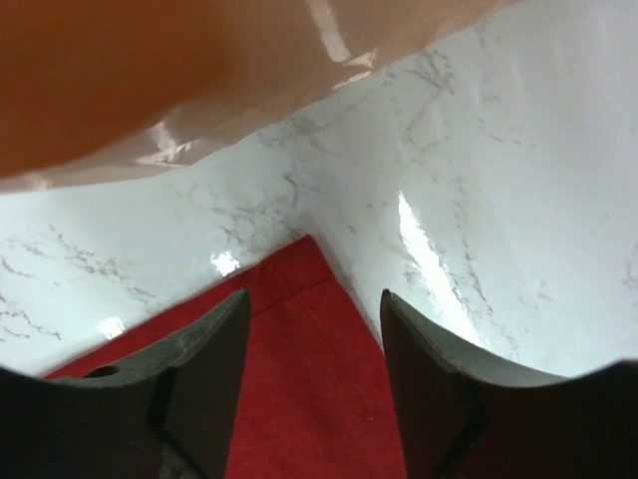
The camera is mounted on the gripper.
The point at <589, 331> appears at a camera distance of 18.0 centimeters.
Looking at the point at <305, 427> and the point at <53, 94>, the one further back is the point at <305, 427>.
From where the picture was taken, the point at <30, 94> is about 15.6 centimeters away.
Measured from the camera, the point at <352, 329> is 18.1 centimeters away.
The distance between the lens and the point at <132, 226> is 17.3 centimeters.
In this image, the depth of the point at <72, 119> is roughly 15.9 centimeters.
